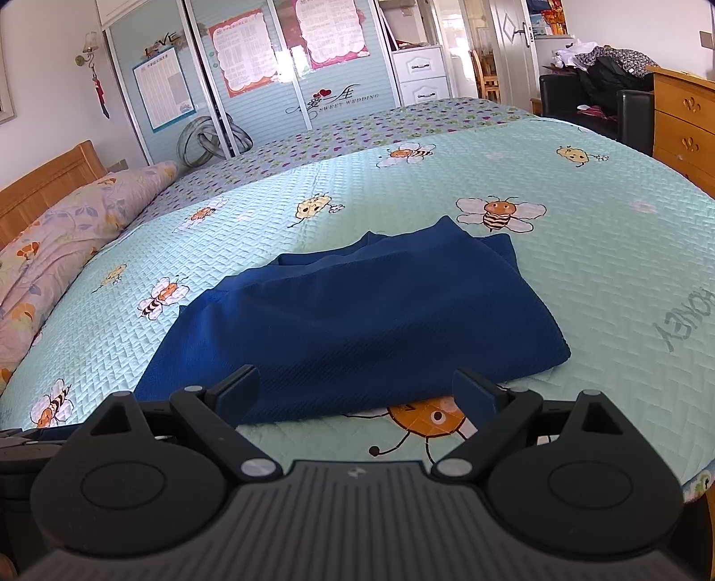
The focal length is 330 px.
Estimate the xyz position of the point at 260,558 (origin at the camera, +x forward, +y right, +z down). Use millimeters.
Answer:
(37, -15, 41)

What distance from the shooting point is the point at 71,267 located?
2.565 feet

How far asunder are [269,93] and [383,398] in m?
2.504

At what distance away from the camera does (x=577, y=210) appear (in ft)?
1.348

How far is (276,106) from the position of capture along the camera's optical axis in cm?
216.4

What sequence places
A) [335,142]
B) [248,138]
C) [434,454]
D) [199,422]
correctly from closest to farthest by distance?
[199,422] < [434,454] < [335,142] < [248,138]

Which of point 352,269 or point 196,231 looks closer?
point 352,269

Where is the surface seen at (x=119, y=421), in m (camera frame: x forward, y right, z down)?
(0.069, -0.066, 0.036)

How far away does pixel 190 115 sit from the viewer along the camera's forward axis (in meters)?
2.082

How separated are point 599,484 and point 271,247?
1.808 ft

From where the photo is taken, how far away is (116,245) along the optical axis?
3.029ft

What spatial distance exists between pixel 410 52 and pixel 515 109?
4.800 feet

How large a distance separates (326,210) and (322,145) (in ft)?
2.174

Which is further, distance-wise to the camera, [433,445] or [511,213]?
[511,213]

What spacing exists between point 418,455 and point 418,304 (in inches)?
5.79

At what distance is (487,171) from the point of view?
1.923ft

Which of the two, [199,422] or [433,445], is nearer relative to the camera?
[199,422]

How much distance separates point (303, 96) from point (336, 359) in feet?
7.914

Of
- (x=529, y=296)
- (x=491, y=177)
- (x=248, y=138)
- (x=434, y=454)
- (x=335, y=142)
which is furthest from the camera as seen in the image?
(x=248, y=138)

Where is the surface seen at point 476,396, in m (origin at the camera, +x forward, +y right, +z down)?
(0.104, 0.040, 0.035)

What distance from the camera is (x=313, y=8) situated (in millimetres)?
1719

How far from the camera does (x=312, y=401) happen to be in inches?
10.53

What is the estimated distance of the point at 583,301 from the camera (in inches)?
11.07
